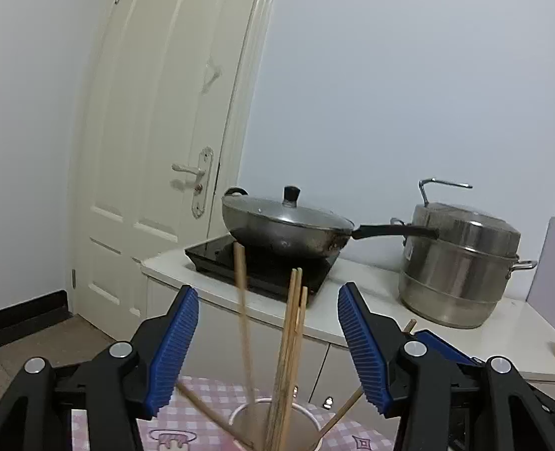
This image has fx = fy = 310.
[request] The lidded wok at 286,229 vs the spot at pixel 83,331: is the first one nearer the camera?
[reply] Yes
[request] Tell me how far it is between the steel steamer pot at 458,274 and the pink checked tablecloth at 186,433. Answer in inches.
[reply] About 21.2 in
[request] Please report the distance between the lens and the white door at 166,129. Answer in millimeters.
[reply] About 1090 mm
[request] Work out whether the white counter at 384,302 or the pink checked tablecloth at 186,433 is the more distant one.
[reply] The white counter
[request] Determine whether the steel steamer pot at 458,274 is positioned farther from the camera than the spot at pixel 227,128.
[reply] No
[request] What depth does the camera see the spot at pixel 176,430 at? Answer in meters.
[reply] About 0.286 m
